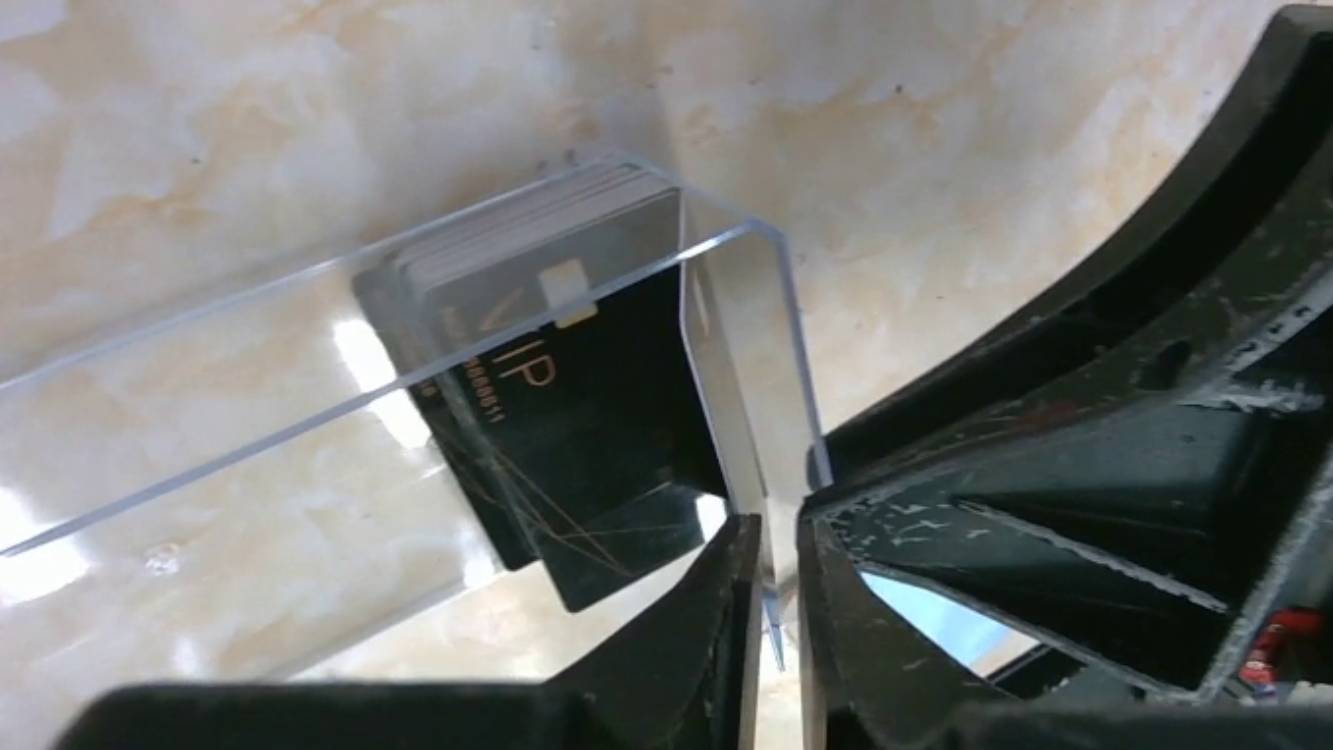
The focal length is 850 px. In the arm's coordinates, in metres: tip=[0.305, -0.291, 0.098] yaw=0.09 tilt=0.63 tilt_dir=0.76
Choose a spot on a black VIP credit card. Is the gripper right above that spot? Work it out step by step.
Black VIP credit card: pixel (566, 423)
Going straight down, the gripper lands at: (663, 428)
Error right in the image ≈ -0.022 m
Error up in the image ≈ 0.006 m
Image right, in the arm's axes = (cos(yaw), sin(yaw)) = (cos(0.09), sin(0.09)) = (0.996, 0.090)
Image up, in the arm's axes = (-sin(yaw), cos(yaw)) = (-0.090, 0.996)
Move = error right * image right + error up * image up = -0.022 * (0.996, 0.090) + 0.006 * (-0.090, 0.996) = (-0.022, 0.004) m
Target = tip + move = (0.305, -0.291) + (-0.022, 0.004) = (0.283, -0.287) m
Length of the move = sqrt((-0.022)^2 + 0.004^2) = 0.022 m
Lined up (within 0.02 m)? 0.022 >= 0.02, so no
